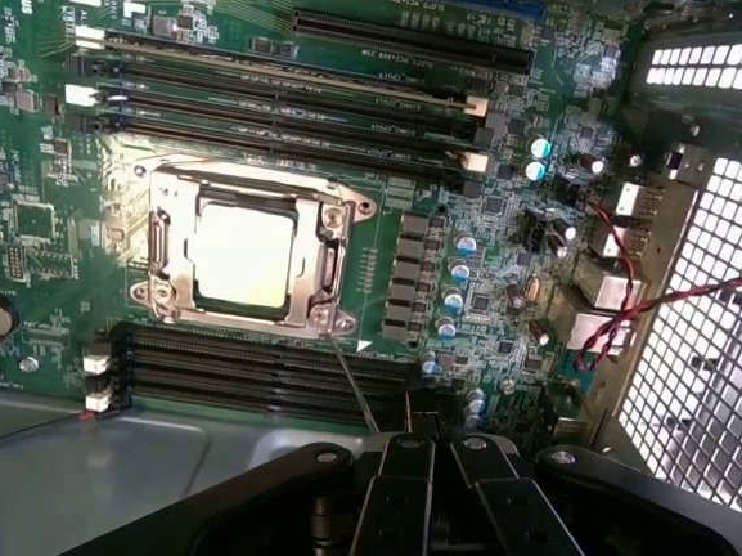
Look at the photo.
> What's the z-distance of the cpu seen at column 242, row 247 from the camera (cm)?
21 cm.
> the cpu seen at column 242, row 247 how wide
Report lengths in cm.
4 cm or so.
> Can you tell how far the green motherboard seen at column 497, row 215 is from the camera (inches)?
Estimated at 9 in.
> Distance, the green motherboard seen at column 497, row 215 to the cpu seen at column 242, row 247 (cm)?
About 11 cm apart.
